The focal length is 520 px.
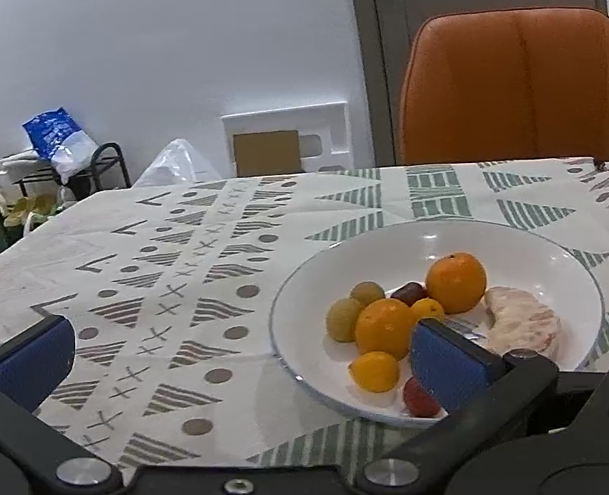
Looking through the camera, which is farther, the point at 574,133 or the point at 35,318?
the point at 574,133

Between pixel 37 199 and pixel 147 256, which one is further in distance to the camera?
pixel 37 199

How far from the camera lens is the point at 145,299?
1.372 feet

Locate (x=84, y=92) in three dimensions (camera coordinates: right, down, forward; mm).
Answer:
(-896, -628, 1945)

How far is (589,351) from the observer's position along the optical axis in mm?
241

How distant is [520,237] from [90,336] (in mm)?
337

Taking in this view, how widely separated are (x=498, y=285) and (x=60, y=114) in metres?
2.043

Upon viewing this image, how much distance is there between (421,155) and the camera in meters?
0.755

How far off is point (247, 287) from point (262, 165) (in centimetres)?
150.1

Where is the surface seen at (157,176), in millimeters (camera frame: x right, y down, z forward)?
(-516, -247, 1791)

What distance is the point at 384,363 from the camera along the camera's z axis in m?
0.291

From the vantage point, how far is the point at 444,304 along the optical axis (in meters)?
0.341

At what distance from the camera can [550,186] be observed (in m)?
0.504

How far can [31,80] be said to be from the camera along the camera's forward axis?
196.3 centimetres

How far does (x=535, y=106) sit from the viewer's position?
0.794 meters

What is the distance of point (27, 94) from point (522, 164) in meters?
2.117

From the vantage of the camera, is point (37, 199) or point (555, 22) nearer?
point (555, 22)

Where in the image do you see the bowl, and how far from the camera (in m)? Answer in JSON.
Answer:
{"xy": [295, 315], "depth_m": 0.336}
